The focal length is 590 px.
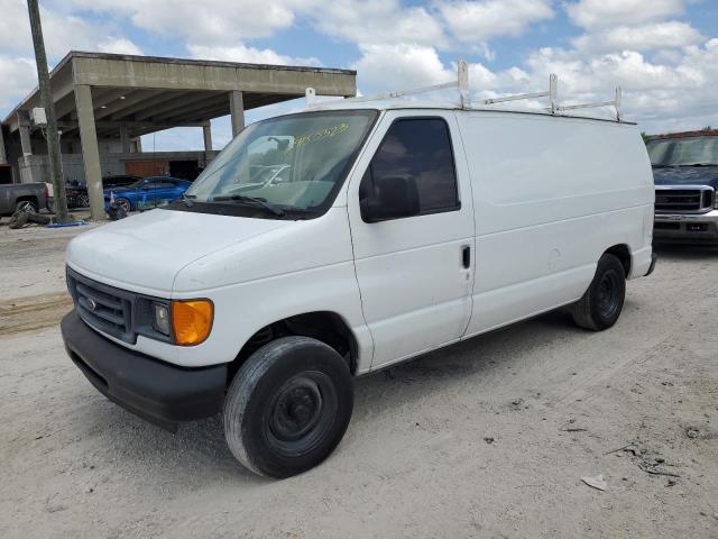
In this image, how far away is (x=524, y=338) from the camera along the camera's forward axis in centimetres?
556

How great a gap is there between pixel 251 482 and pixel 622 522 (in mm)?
1887

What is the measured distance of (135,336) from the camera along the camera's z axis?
3.02 meters

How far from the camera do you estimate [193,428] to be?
12.6ft

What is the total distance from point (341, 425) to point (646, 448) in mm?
1792

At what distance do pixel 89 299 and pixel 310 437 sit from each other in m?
1.52

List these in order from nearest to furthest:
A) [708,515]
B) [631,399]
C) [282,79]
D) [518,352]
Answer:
[708,515]
[631,399]
[518,352]
[282,79]

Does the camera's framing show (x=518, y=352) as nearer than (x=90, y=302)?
No

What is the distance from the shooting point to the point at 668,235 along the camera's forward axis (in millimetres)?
9422

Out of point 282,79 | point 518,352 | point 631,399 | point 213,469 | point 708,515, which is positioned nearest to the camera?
point 708,515

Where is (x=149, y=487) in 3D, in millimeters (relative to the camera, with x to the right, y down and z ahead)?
(-1136, 1185, 3184)

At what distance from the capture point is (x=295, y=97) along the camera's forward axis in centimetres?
2891

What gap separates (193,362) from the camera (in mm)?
2846

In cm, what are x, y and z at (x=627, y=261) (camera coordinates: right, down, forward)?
(267, -8, 582)

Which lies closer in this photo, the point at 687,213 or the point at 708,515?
the point at 708,515

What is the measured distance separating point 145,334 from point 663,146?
10.8m

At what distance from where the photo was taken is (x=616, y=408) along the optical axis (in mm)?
3982

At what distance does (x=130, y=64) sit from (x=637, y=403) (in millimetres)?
22507

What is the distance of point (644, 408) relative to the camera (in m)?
3.97

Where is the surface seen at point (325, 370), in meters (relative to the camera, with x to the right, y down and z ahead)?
(-0.18, 0.55, 3.23)

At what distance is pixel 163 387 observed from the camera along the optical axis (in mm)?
2803

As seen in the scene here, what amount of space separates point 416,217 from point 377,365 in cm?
95

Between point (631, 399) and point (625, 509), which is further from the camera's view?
point (631, 399)
